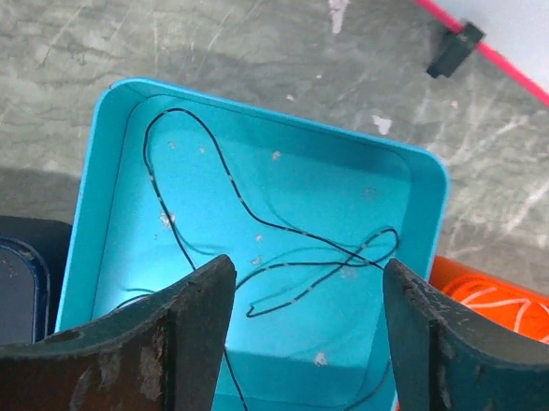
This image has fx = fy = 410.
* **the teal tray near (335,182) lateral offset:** right by 1.2 cm
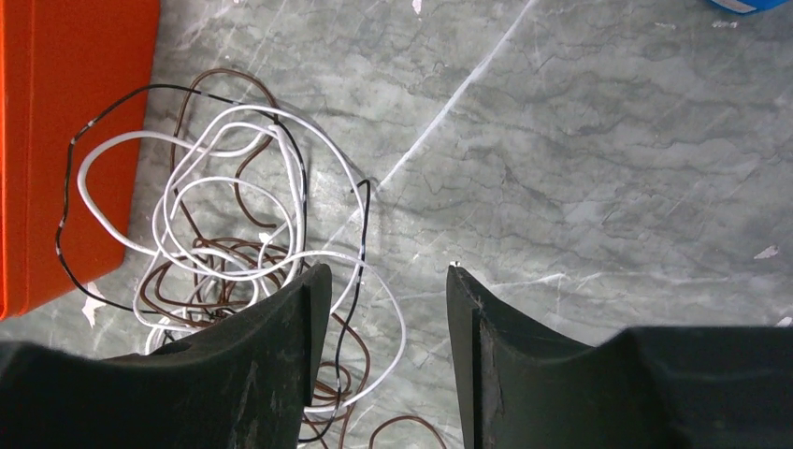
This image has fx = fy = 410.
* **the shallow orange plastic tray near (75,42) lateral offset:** left by 12.1 cm
